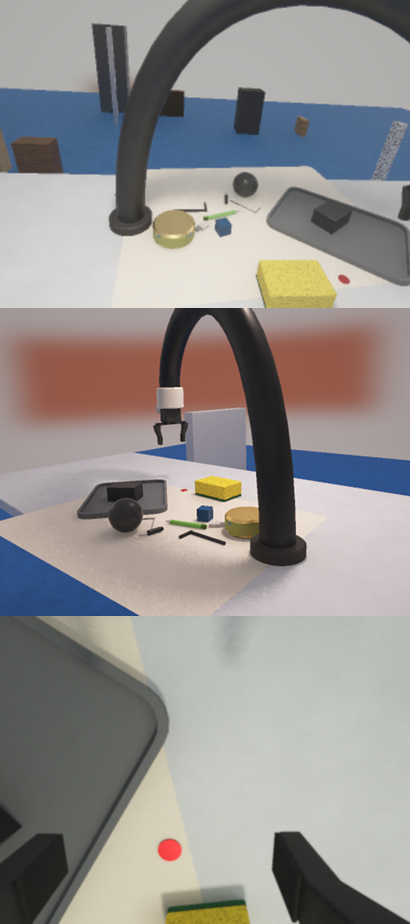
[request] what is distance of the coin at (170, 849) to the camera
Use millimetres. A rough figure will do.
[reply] The coin at (170, 849) sits about 229 mm away.
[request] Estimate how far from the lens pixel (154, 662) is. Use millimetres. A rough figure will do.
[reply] It's roughly 195 mm from the lens.
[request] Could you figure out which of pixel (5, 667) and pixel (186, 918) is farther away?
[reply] It's pixel (186, 918).
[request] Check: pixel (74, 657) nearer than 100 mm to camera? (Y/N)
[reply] N
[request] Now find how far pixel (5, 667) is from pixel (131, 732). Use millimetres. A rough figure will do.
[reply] About 93 mm, straight-line.
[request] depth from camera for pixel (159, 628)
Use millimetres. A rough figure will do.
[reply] 189 mm, roughly.
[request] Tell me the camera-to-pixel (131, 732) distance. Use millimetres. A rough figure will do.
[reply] Maybe 203 mm.
